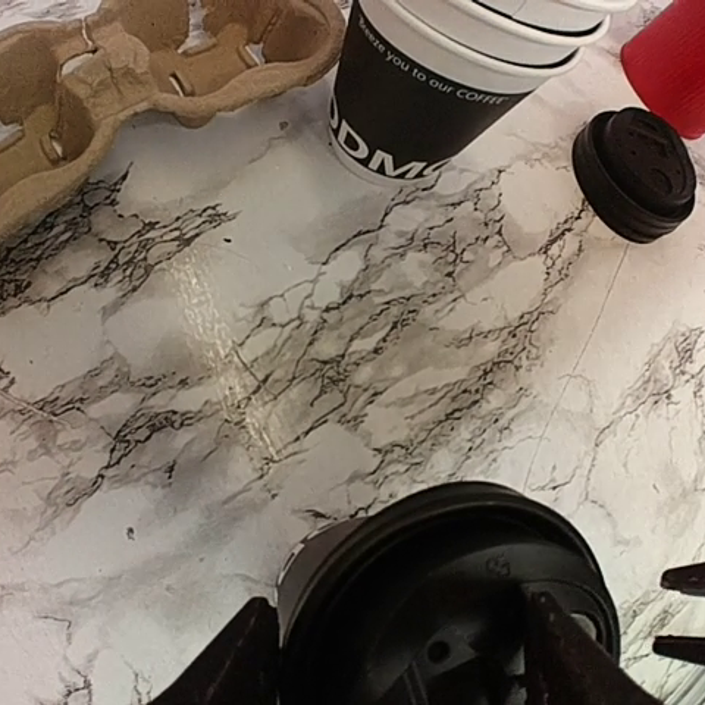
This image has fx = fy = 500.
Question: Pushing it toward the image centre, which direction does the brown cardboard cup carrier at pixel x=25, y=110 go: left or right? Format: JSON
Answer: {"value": "right"}

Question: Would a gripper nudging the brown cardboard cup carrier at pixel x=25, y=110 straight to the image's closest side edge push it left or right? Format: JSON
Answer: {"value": "left"}

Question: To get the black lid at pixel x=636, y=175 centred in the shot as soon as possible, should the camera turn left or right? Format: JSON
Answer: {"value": "right"}

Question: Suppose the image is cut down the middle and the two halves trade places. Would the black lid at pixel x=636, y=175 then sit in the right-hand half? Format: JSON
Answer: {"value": "no"}

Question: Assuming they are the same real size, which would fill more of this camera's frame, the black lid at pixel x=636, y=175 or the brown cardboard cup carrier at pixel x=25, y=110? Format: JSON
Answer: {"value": "the brown cardboard cup carrier"}

